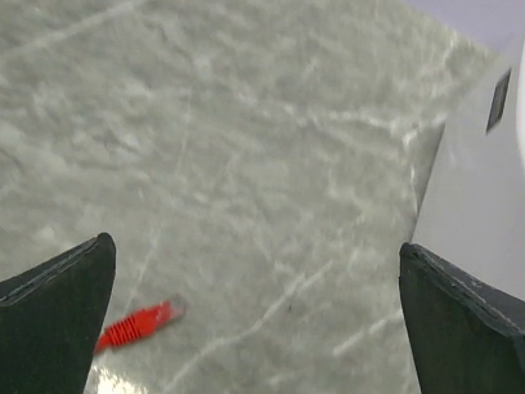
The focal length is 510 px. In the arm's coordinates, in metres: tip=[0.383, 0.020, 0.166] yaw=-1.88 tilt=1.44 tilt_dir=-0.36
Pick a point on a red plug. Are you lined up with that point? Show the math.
Red plug: at (140, 325)
Going straight down, the gripper lands at: (172, 361)
Error right in the picture ≈ -0.020 m
Error up in the picture ≈ 0.014 m
Picture right, in the arm's axes = (cos(yaw), sin(yaw)) = (cos(-1.88), sin(-1.88)) = (-0.304, -0.953)
Picture up, in the arm's axes = (-sin(yaw), cos(yaw)) = (0.953, -0.304)
Move = error right · picture right + error up · picture up = -0.020 · (-0.304, -0.953) + 0.014 · (0.953, -0.304) = (0.019, 0.015) m
Goal = tip + move = (0.383, 0.020) + (0.019, 0.015) = (0.402, 0.035) m
Length of the move = √(0.019² + 0.015²) = 0.024 m
Lined up (within 0.02 m)? 0.024 ≥ 0.02, so no
